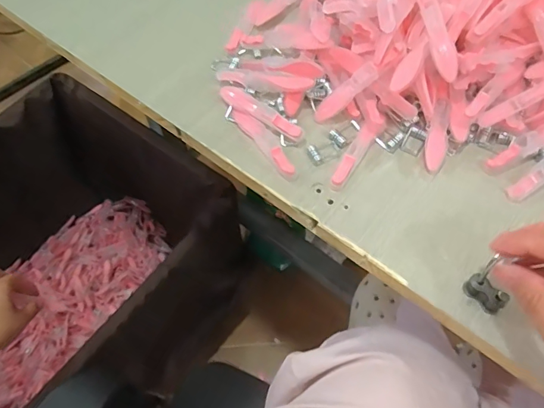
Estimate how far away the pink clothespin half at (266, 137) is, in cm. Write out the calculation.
Opposite edges: (230, 106), (294, 176)
Physical span ≈ 6.9 cm
Span in pixels = √((294 - 230)² + (176 - 106)²) = 95 px
Focal length ≈ 450 px
Depth = focal length × physical span / span in pixels = 450 × 6.9 / 95 = 32.7 cm
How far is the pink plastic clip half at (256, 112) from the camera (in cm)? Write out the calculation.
Opposite edges: (221, 88), (300, 139)
Physical span ≈ 7.0 cm
Span in pixels = √((300 - 221)² + (139 - 88)²) = 94 px
Depth = focal length × physical span / span in pixels = 450 × 7.0 / 94 = 33.5 cm
